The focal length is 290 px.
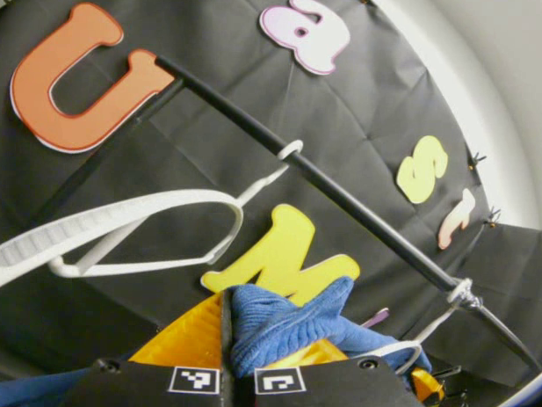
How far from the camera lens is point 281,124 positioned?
57.5 cm

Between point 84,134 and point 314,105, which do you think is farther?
point 314,105

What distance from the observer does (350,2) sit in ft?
1.973

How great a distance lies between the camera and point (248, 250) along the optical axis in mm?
574

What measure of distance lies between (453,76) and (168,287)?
4.138 feet

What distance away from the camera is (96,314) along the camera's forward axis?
19.25 inches

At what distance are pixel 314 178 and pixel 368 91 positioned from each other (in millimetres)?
555

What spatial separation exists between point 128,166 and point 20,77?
1.091 ft

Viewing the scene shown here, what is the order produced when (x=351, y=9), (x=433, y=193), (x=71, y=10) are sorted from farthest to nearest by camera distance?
1. (x=433, y=193)
2. (x=351, y=9)
3. (x=71, y=10)

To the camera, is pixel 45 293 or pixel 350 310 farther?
pixel 350 310

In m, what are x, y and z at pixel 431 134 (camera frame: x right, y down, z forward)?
(0.500, -0.219, 0.739)

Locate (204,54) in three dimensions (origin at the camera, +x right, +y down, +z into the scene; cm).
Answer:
(-13.3, -34.8, 49.2)

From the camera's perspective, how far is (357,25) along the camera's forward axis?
2.036 feet

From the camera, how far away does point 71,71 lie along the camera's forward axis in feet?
1.276

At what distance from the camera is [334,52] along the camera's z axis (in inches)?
23.68

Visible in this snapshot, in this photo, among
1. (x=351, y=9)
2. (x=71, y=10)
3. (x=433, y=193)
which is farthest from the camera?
(x=433, y=193)

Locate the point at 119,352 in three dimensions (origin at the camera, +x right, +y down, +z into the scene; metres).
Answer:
(-0.348, 0.435, 0.531)

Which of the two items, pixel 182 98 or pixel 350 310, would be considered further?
pixel 350 310

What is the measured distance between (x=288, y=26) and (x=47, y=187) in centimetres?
67.1

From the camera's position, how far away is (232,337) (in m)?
0.104

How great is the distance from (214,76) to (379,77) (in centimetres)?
45.6

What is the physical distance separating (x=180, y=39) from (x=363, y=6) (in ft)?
1.900

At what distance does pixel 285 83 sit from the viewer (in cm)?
56.7
